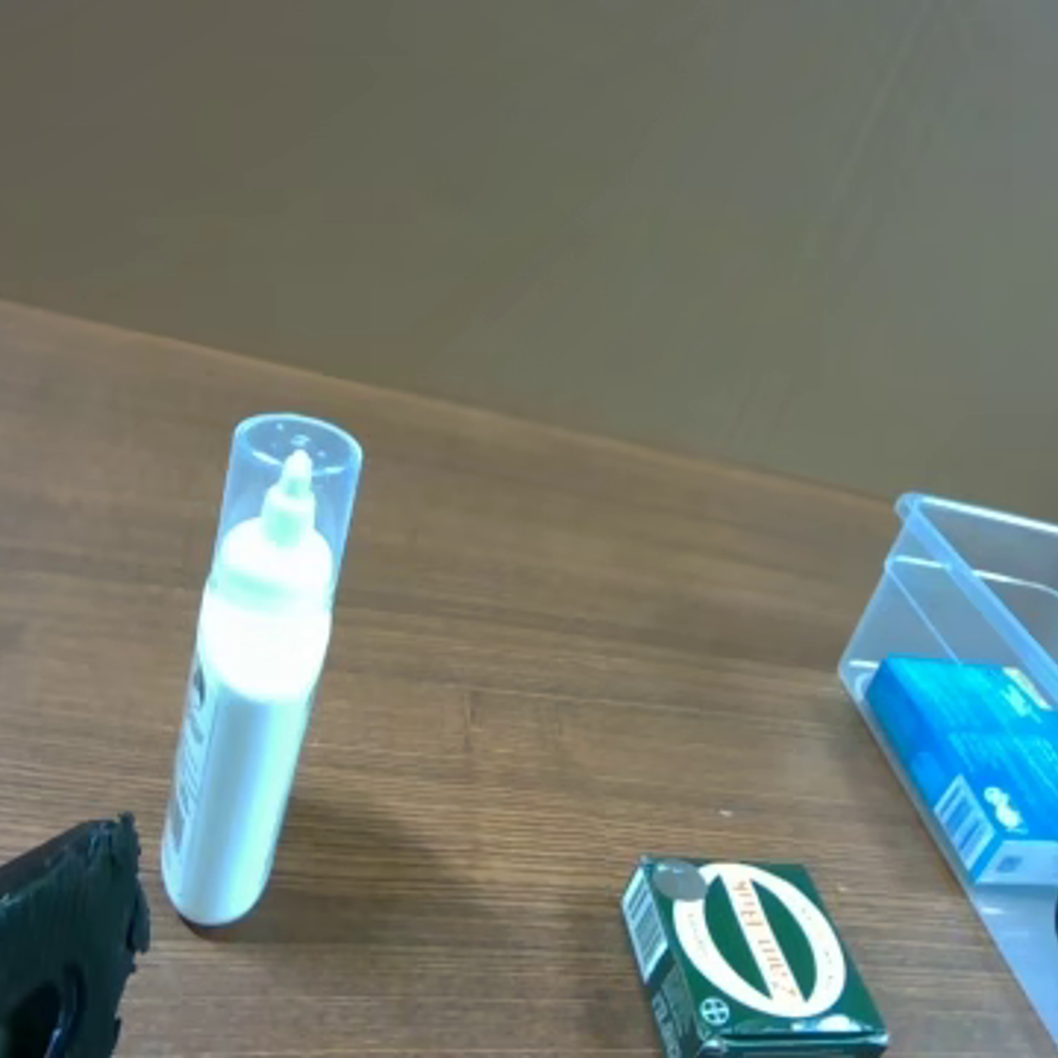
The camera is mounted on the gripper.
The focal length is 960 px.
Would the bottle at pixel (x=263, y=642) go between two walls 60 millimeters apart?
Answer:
yep
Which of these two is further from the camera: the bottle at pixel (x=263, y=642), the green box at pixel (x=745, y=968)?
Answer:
green box
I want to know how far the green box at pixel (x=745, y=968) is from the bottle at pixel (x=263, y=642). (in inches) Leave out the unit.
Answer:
6.6
